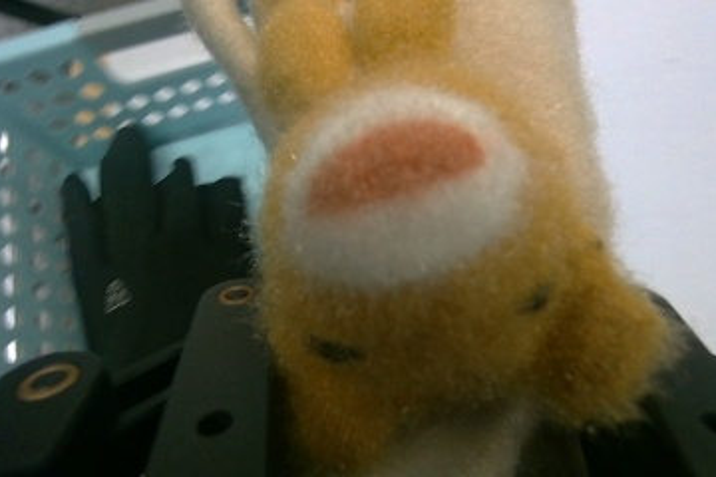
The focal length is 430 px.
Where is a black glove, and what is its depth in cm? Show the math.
Pixel: (158, 237)
Endpoints: (73, 259), (246, 221)
Apparent size = sqrt((246 - 73)**2 + (259 - 221)**2) = 177 px
Physical size ~ 8.8 cm
Depth = focal length * physical size / apparent size = 430 * 8.8 / 177 = 21.4 cm
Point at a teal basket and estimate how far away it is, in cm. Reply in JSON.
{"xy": [60, 84], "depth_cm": 21.1}
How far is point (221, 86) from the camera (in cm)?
23.9
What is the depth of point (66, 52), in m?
0.197
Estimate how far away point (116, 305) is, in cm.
20.5
